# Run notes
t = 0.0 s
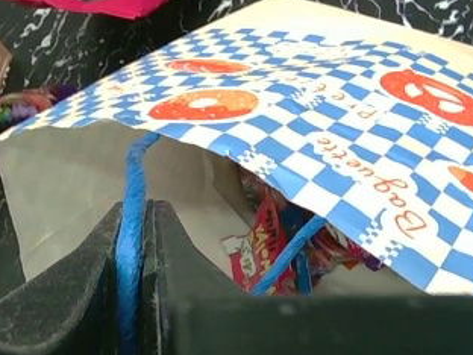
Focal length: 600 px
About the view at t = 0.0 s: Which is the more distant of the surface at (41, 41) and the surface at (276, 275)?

The surface at (41, 41)

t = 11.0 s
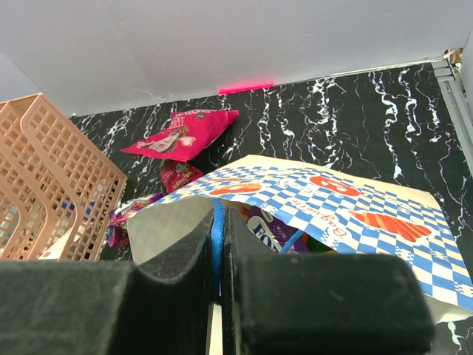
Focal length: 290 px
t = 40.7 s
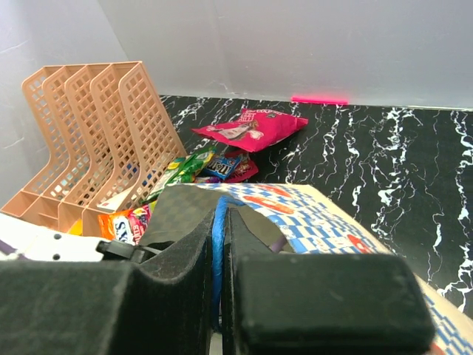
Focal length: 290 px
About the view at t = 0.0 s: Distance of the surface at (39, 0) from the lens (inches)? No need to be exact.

~22 inches

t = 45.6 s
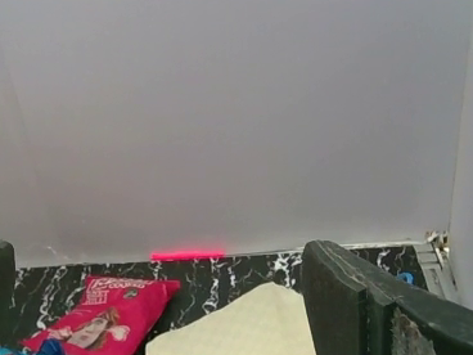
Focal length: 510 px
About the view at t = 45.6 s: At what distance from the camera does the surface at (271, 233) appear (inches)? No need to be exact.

~41 inches

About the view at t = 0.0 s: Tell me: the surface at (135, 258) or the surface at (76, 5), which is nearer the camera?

The surface at (135, 258)

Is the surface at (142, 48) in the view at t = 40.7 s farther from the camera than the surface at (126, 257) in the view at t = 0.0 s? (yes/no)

Yes

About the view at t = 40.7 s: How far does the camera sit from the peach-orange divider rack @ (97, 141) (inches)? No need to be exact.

~28 inches

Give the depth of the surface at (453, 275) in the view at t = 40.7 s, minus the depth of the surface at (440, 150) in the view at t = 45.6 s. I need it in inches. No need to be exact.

-19 inches

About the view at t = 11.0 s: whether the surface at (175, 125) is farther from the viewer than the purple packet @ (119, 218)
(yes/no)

Yes

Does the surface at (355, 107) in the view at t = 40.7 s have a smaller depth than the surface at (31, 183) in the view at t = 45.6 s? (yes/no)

Yes

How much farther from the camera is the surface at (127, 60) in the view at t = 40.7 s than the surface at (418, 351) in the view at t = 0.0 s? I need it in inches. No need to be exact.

39 inches

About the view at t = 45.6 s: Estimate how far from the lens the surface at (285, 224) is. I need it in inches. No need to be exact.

~40 inches

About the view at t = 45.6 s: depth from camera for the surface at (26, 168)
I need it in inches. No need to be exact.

~39 inches

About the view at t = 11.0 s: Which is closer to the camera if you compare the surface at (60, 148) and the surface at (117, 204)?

The surface at (60, 148)

